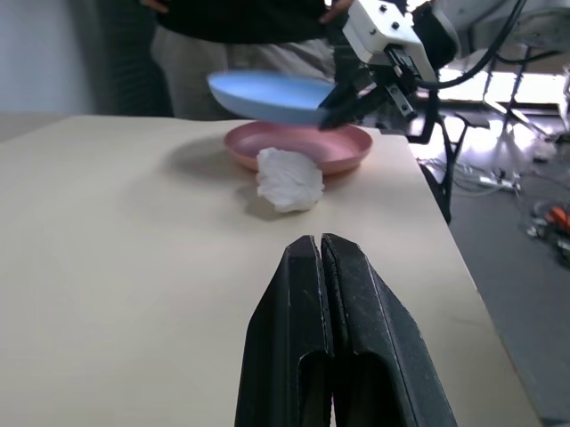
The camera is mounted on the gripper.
[INFO] the white tissue at [289, 178] camera distance: 31.3 cm.
[INFO] the white tissue at [289, 178] width (real): 5.9 cm.
